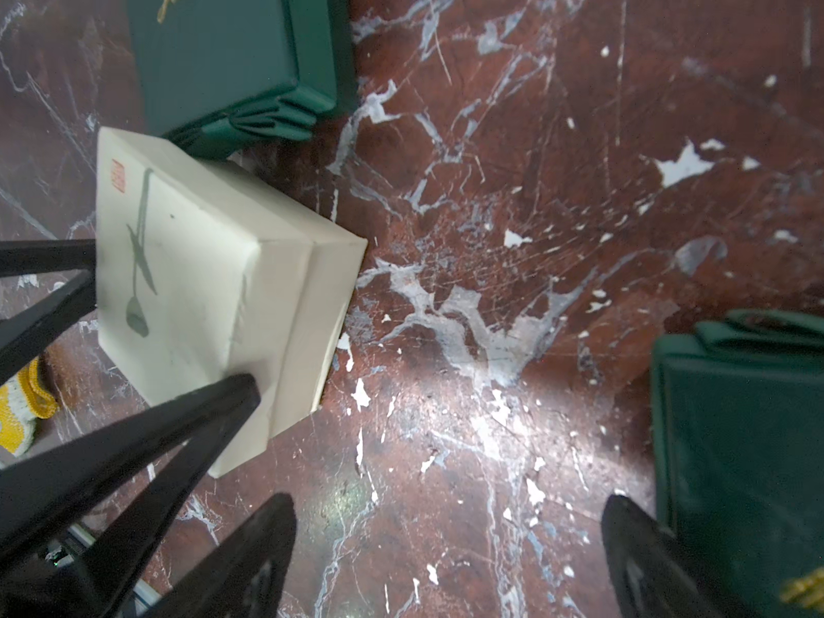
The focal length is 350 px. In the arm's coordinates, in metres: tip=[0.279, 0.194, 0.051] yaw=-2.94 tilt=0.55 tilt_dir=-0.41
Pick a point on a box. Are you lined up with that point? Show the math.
Box: pixel (228, 271)
Where the gripper would land: (497, 435)
Error right in the picture ≈ -0.063 m
Error up in the picture ≈ 0.059 m
Picture right, in the arm's axes = (cos(yaw), sin(yaw)) = (cos(-2.94), sin(-2.94)) = (-0.980, -0.200)
Picture up, in the arm's axes = (-sin(yaw), cos(yaw)) = (0.200, -0.980)
Move = error right × picture right + error up × picture up = -0.063 × (-0.980, -0.200) + 0.059 × (0.200, -0.980) = (0.074, -0.045) m
New position = tip + move = (0.279, 0.194) + (0.074, -0.045) = (0.353, 0.149) m
Distance to move = √(0.074² + (-0.045)²) = 0.087 m
Lined up (within 0.02 m)? 0.087 ≥ 0.02, so no
